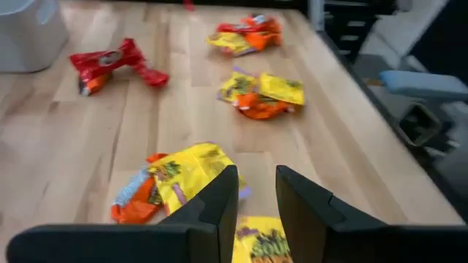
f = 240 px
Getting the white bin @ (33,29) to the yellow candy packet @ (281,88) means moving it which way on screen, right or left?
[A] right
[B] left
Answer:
[A] right
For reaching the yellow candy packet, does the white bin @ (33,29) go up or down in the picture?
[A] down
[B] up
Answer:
[A] down
